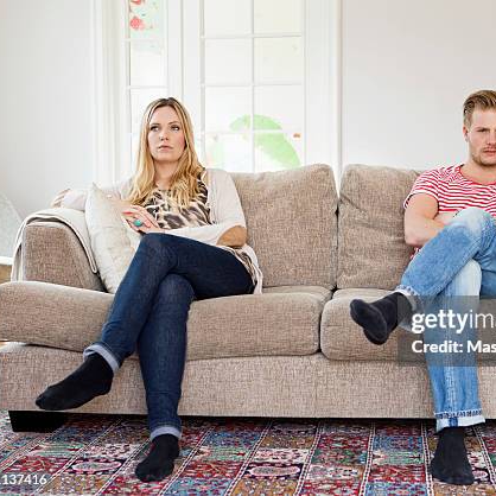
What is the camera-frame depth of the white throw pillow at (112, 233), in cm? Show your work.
Opposite edges: (92, 185), (115, 292)
True size across the line of sight: about 35.8 cm
Size in pixels = sqrt((115 - 92)^2 + (292 - 185)^2) = 109 px
Focal length: about 800 px
Distance = focal length * true size / size in pixels = 800 * 35.8 / 109 = 262.8 cm
